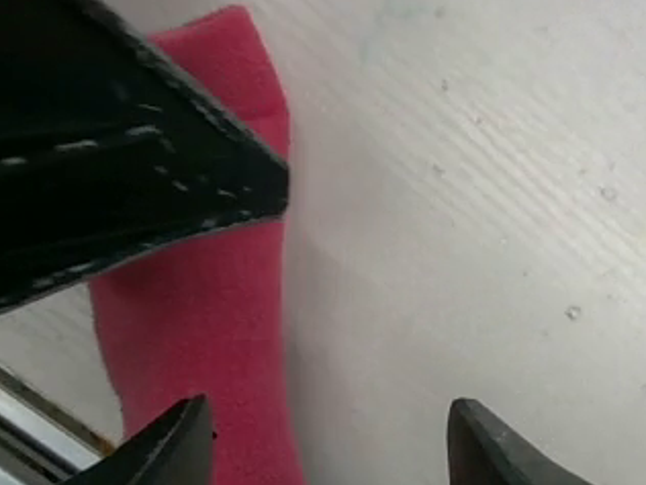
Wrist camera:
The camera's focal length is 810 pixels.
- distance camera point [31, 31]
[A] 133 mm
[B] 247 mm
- A
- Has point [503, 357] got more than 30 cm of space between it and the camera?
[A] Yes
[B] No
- B
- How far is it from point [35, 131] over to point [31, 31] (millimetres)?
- 17 mm.
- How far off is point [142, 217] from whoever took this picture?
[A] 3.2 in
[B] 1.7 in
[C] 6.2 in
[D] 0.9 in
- C
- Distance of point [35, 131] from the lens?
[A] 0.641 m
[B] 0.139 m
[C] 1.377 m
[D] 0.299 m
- B
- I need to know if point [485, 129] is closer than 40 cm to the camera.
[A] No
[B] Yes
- B
